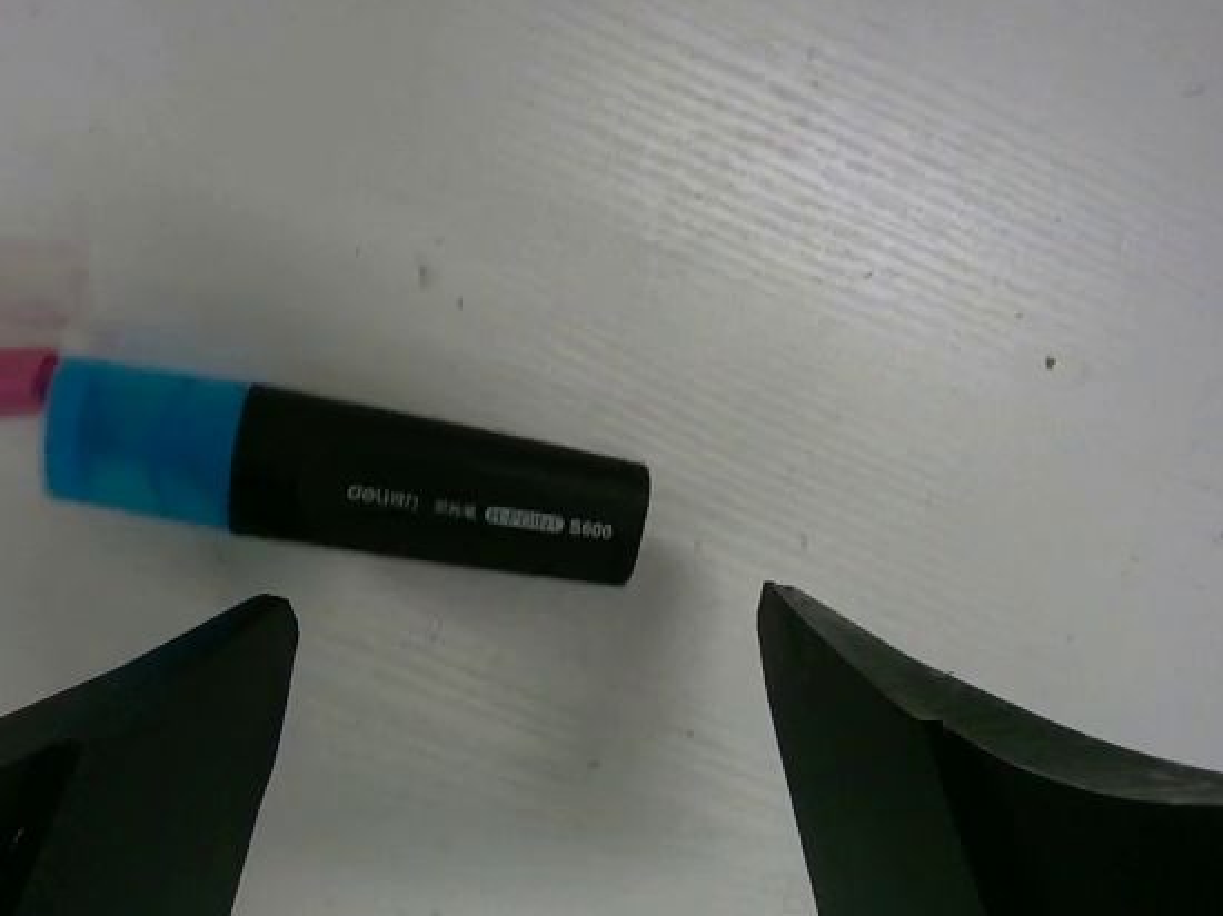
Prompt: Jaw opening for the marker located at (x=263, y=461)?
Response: 2.5 cm

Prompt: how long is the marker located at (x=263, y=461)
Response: It's 10.5 cm long.

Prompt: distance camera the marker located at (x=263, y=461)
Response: It's 15.0 cm away.

